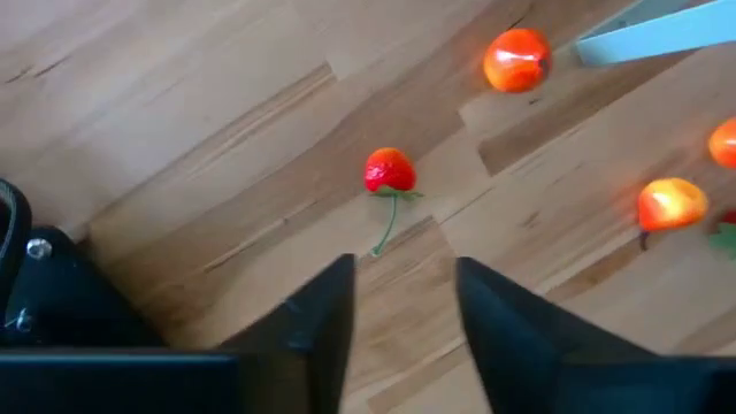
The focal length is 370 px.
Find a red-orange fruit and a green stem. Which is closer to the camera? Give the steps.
Red-orange fruit: pixel (516, 60), depth ~ 17.5 cm
Green stem: pixel (392, 212), depth ~ 21.0 cm
Comparison: 17.5 < 21.0
Answer: red-orange fruit
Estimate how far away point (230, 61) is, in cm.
17.9
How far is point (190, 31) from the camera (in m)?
0.173
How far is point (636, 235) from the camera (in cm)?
23.6
